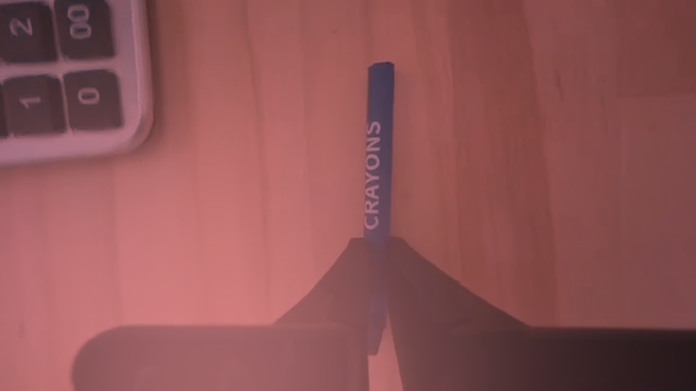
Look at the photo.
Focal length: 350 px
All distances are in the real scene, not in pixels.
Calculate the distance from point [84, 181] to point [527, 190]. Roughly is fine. 108 millimetres
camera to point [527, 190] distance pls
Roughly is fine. 79 millimetres
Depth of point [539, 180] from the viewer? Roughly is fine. 79 millimetres
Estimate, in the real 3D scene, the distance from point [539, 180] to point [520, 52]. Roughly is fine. 29 millimetres
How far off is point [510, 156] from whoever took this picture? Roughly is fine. 79 millimetres
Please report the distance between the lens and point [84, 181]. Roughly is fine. 88 millimetres
